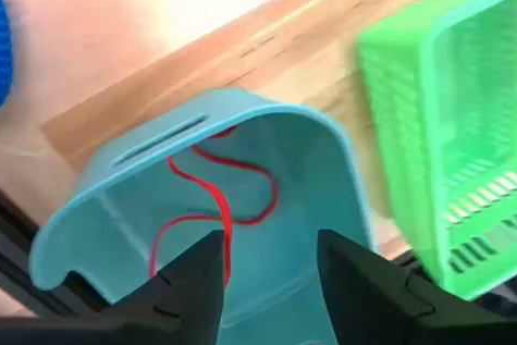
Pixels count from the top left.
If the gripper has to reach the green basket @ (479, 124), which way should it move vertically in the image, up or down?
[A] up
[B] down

[A] up

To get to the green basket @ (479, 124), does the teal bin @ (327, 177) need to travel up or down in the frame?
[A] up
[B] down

[A] up

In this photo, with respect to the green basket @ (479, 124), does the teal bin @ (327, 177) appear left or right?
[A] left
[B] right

[A] left

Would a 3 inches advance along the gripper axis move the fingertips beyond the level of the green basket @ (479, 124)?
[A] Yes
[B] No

[B] No

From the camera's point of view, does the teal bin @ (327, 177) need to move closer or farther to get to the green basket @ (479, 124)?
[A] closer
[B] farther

[B] farther

